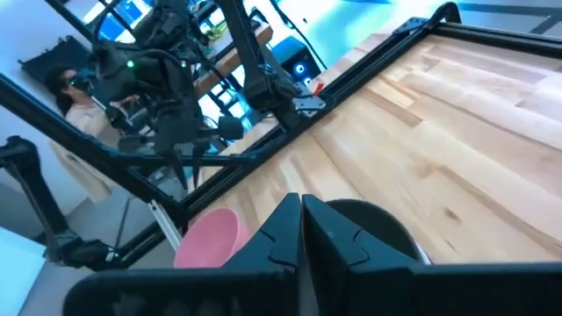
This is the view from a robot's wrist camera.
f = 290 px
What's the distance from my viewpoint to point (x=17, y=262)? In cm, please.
Maybe 333.3 cm.
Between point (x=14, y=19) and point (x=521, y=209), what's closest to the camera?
Point (x=521, y=209) is closest.
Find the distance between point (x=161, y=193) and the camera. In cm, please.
I'd say 66.2 cm.
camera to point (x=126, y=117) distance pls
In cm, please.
Maybe 174.4 cm.
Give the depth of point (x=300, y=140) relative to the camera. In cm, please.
The camera is 66.4 cm from point (x=300, y=140).
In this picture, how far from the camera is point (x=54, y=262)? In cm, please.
65.5 cm.
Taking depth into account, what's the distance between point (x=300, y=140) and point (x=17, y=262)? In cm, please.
It's about 431.3 cm.
